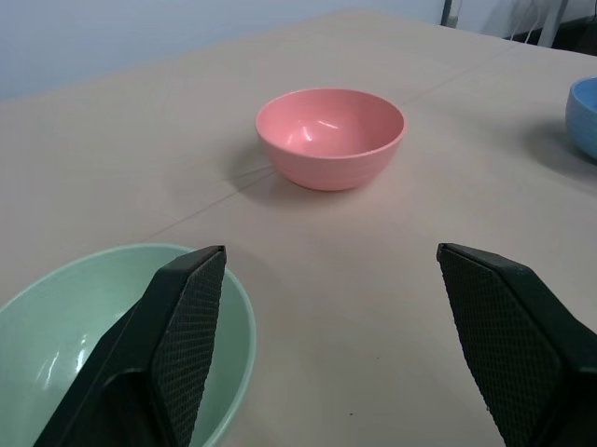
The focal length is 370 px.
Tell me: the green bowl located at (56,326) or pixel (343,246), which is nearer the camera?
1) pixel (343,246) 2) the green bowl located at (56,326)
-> 2
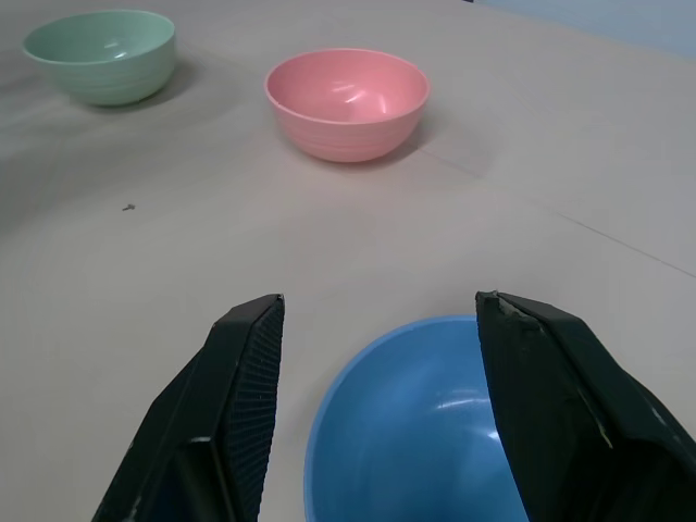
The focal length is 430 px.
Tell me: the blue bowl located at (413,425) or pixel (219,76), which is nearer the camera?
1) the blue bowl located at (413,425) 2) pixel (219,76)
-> 1
